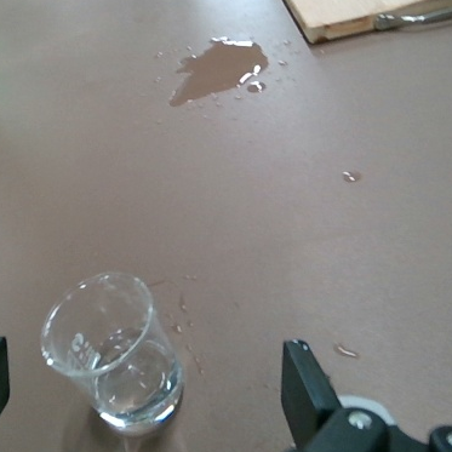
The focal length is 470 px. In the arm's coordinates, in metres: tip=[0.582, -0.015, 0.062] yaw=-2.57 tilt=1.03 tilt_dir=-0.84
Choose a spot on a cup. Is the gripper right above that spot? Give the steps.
Cup: at (106, 341)
Where the gripper would land: (196, 430)
Error right in the image ~ -0.038 m
Error up in the image ~ 0.039 m
Image right, in the arm's axes = (cos(yaw), sin(yaw)) = (cos(-2.57), sin(-2.57)) = (-0.841, -0.541)
Image up, in the arm's axes = (-sin(yaw), cos(yaw)) = (0.541, -0.841)
Move = error right * image right + error up * image up = -0.038 * (-0.841, -0.541) + 0.039 * (0.541, -0.841) = (0.053, -0.012) m
New position = tip + move = (0.582, -0.015) + (0.053, -0.012) = (0.635, -0.027) m
Length of the move = sqrt(0.053**2 + (-0.012)**2) = 0.054 m
Lined up (within 0.02 m)? 0.054 >= 0.02, so no
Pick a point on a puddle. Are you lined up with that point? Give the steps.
Puddle: at (232, 64)
Where the gripper would land: (196, 430)
Error right in the image ~ 0.052 m
Error up in the image ~ 0.338 m
Image right, in the arm's axes = (cos(yaw), sin(yaw)) = (cos(-2.57), sin(-2.57)) = (-0.841, -0.541)
Image up, in the arm's axes = (-sin(yaw), cos(yaw)) = (0.541, -0.841)
Move = error right * image right + error up * image up = 0.052 * (-0.841, -0.541) + 0.338 * (0.541, -0.841) = (0.139, -0.312) m
New position = tip + move = (0.582, -0.015) + (0.139, -0.312) = (0.721, -0.327) m
Length of the move = sqrt(0.139**2 + (-0.312)**2) = 0.342 m
Lined up (within 0.02 m)? 0.342 >= 0.02, so no
